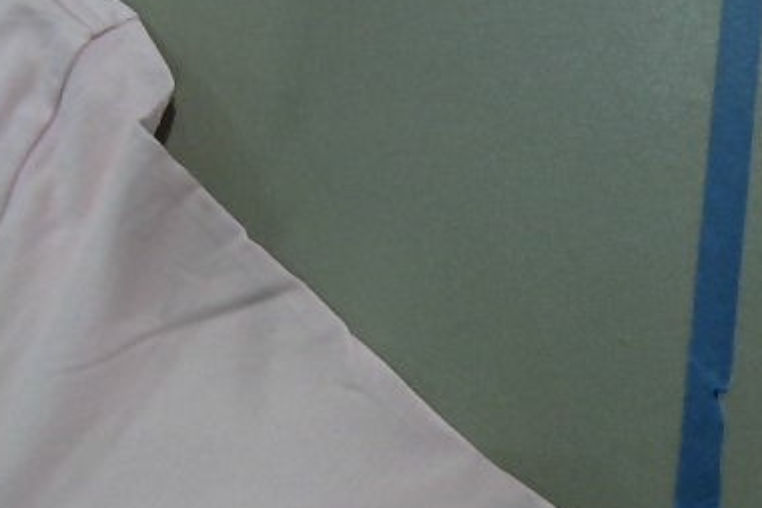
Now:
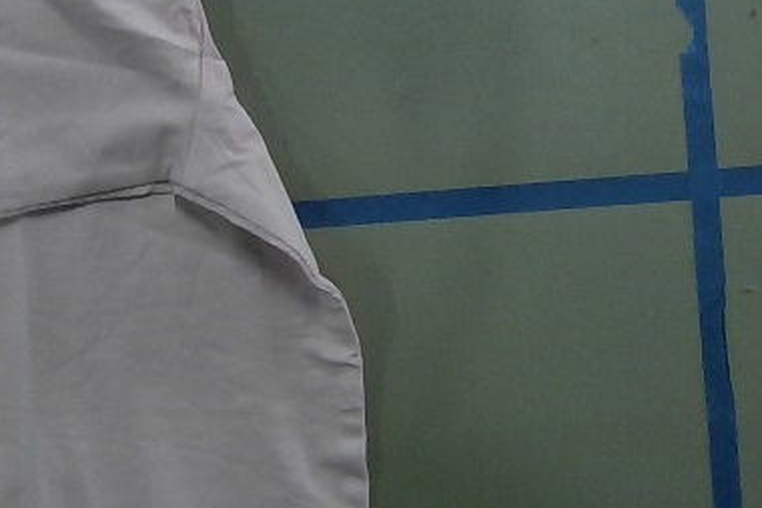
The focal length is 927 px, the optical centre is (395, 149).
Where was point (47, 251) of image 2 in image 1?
out of view
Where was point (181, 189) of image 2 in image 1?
out of view
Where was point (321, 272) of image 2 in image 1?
out of view
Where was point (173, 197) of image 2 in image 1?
out of view
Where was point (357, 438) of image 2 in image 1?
out of view
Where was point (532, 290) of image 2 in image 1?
out of view
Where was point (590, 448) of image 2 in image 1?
out of view
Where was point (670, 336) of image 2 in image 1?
out of view
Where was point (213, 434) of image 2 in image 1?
out of view
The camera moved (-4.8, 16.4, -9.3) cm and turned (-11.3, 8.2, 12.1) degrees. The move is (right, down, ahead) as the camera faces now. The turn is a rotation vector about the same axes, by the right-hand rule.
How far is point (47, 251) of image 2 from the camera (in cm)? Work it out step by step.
Same point in image 1: out of view, so can't triangulate
Estimated depth ≈ 32.1 cm
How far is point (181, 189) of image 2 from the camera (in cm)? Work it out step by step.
Same point in image 1: out of view, so can't triangulate
Estimated depth ≈ 31.5 cm
